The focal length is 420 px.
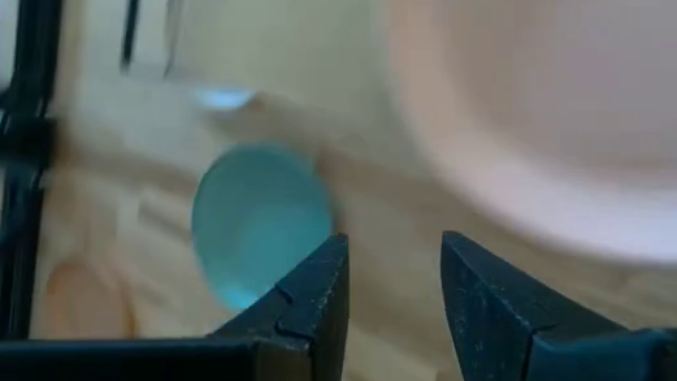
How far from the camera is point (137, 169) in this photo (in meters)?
0.565

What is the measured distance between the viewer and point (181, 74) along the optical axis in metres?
0.512

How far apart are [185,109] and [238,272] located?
0.206m

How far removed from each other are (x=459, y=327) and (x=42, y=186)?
0.750 meters

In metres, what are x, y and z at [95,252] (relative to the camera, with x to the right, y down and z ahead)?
(-0.352, 0.090, 0.624)

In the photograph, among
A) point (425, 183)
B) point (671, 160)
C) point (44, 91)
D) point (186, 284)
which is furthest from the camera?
point (44, 91)

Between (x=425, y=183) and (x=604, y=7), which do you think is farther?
(x=425, y=183)

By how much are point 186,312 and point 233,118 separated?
0.833ft

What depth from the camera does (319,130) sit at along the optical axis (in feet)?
1.398

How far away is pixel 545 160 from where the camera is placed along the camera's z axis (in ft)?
1.075

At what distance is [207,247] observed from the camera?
1.627 ft

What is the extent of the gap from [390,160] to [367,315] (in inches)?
6.08

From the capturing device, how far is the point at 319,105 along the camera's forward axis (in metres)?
0.424

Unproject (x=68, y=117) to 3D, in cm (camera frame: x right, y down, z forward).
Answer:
(-39.8, -10.8, 63.0)

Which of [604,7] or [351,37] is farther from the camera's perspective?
[351,37]

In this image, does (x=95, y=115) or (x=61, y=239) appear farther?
(x=61, y=239)

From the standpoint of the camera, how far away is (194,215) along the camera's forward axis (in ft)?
1.619

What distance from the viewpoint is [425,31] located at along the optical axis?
0.365 metres

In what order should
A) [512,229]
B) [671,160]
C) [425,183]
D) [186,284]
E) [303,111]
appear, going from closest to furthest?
[671,160] < [512,229] < [425,183] < [303,111] < [186,284]

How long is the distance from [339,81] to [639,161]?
26.2 cm

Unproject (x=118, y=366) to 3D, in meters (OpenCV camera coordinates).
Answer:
(-0.018, 0.014, 0.035)

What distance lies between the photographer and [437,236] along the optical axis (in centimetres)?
37.6

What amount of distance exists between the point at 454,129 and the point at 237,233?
270 millimetres
